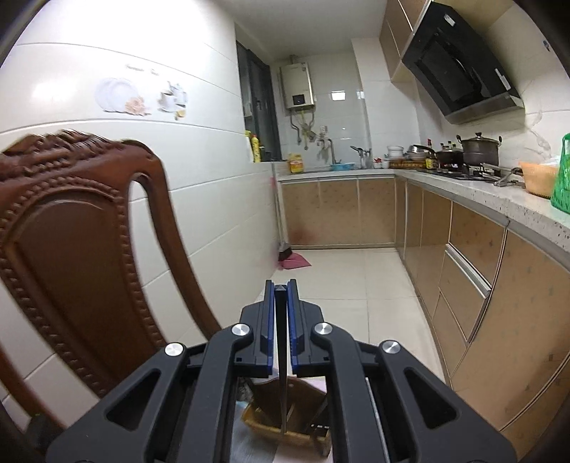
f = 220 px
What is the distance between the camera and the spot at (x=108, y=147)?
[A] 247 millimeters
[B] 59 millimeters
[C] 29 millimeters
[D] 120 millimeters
A
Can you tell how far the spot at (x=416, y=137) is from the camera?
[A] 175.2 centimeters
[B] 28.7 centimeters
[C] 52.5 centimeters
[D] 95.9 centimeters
A
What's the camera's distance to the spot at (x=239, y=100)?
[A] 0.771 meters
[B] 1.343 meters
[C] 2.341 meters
B
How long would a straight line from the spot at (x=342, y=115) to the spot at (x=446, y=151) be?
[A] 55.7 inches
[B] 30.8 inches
A
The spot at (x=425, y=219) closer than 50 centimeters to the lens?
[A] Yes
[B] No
B
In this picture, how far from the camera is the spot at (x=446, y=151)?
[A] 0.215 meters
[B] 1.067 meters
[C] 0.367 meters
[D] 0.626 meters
B
